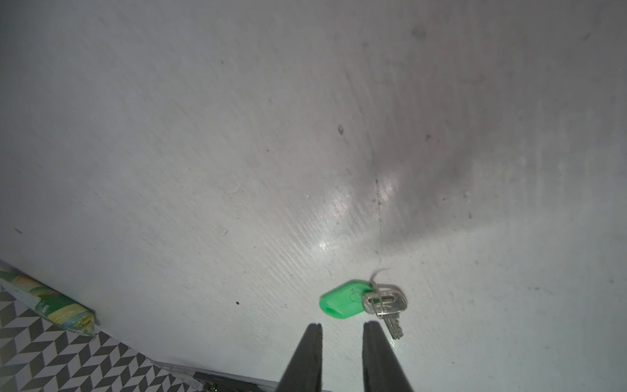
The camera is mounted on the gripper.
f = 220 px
Question: Would you say the green key tag located at (x=340, y=302) is less than 100 millimeters from the gripper's fingertips?
Answer: Yes.

